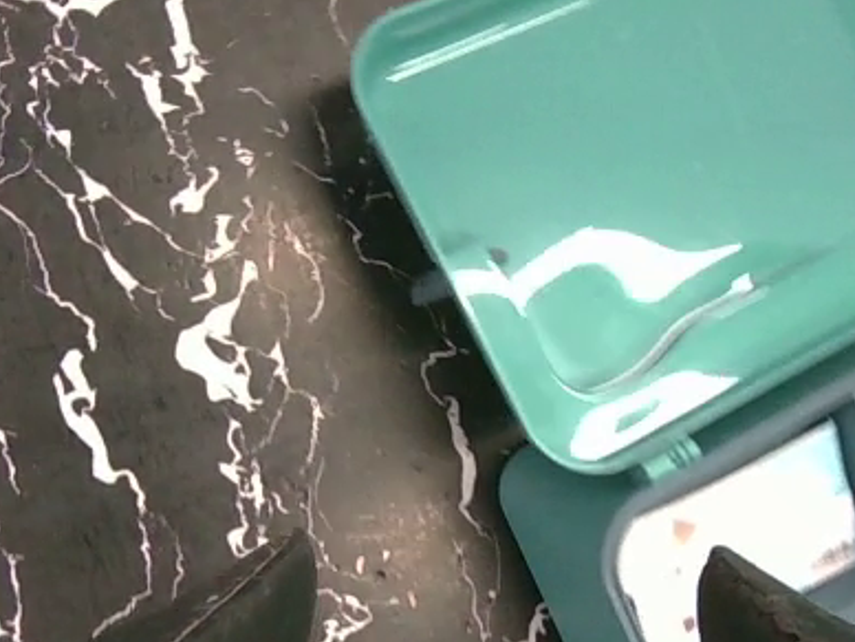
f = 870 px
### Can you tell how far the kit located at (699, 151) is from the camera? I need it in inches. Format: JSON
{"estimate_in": 12.2}

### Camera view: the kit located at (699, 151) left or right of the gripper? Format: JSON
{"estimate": "right"}

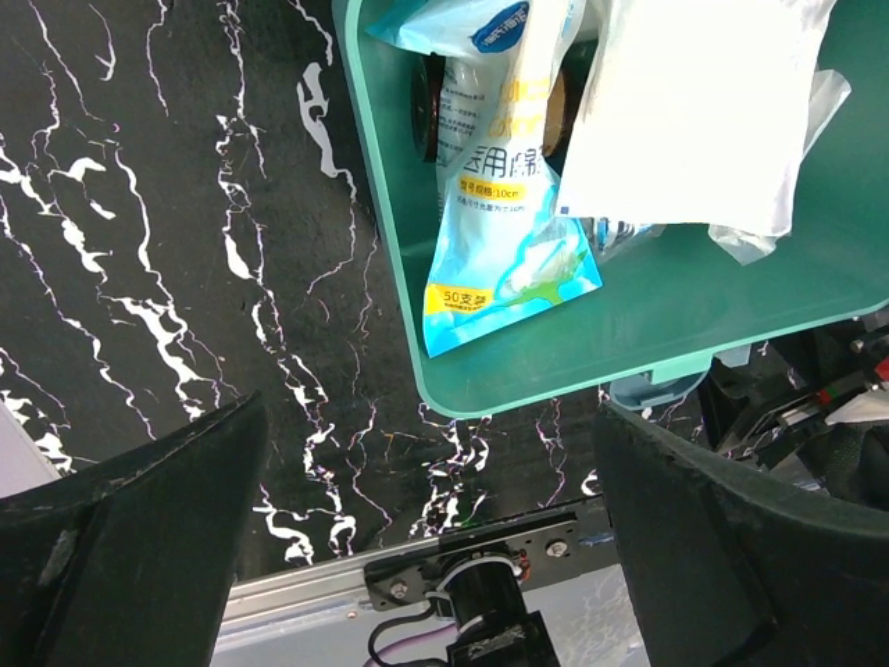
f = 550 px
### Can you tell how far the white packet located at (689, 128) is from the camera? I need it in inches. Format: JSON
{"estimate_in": 7.8}

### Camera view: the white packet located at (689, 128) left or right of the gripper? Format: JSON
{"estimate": "right"}

